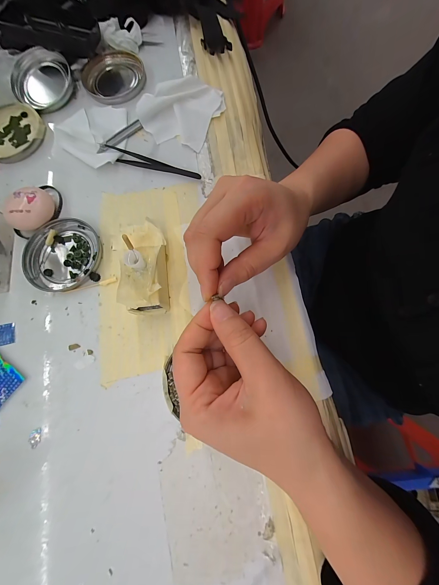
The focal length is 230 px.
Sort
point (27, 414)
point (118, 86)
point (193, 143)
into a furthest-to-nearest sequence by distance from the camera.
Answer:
point (118, 86)
point (193, 143)
point (27, 414)

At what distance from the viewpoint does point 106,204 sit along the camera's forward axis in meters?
0.258

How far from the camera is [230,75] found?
0.274 m

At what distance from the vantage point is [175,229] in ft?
0.812

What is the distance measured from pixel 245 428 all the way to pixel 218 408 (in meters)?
0.018

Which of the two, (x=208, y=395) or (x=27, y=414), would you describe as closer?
(x=208, y=395)

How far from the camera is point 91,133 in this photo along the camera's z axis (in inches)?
10.61

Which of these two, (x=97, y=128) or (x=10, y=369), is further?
(x=97, y=128)

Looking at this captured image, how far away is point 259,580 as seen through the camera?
188 mm

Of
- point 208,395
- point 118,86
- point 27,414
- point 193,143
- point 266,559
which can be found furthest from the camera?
point 118,86

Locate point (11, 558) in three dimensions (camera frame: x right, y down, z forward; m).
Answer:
(-0.170, 0.216, 0.204)

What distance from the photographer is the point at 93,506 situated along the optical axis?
0.672 feet

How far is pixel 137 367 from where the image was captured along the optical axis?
22.3 centimetres

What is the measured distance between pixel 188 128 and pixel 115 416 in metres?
0.315

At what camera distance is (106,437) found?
0.705 feet

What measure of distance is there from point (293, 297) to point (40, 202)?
0.282 metres

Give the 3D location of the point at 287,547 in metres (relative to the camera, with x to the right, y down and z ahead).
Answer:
(0.054, 0.198, 0.189)

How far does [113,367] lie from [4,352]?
0.364ft

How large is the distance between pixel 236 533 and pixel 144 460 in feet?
0.306

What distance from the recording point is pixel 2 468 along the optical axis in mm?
218

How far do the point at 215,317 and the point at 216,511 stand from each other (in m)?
0.172

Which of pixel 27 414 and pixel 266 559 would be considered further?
pixel 27 414

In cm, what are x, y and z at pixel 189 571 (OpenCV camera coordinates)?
(-2.3, 21.8, 19.3)
